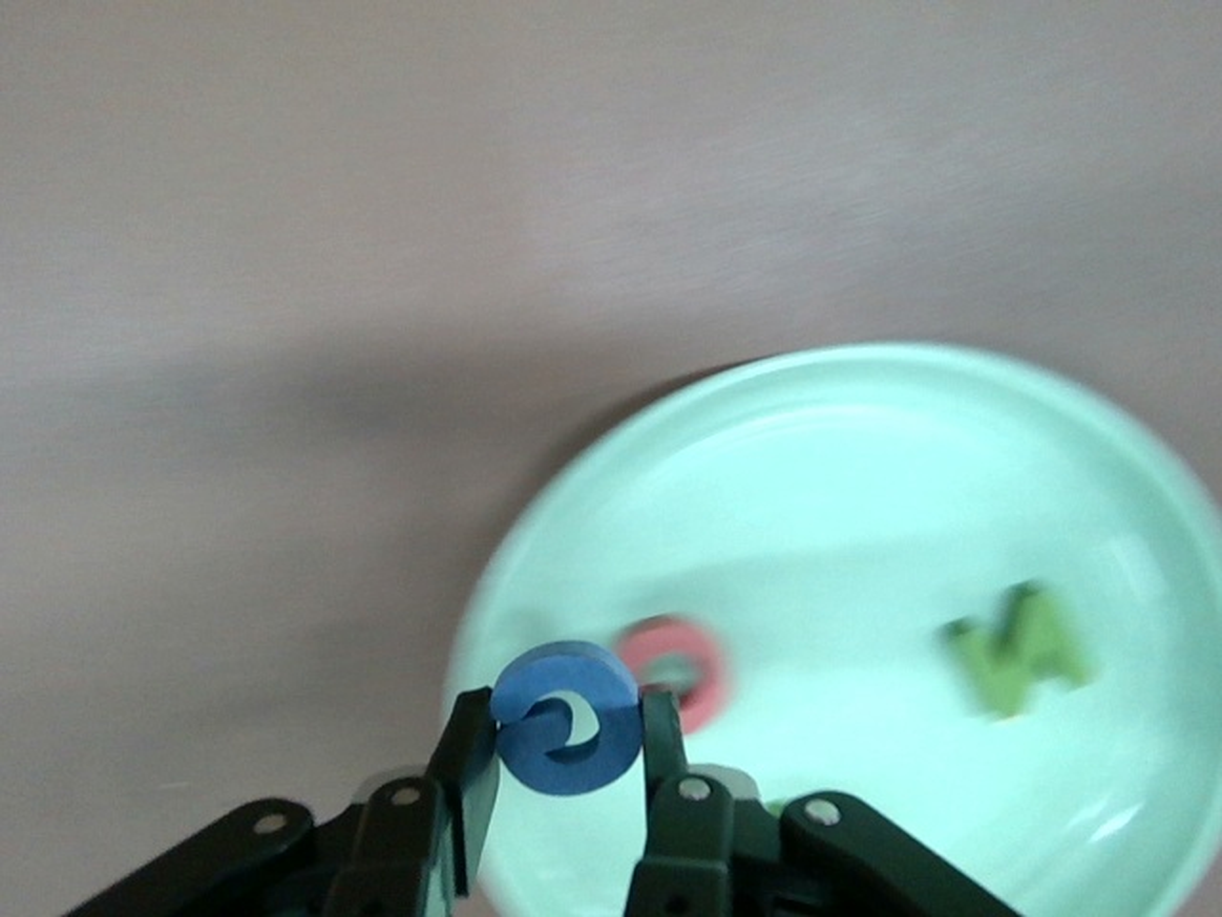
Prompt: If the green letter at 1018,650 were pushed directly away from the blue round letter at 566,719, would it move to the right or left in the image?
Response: right

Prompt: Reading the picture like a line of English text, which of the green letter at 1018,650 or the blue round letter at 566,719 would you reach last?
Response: the green letter

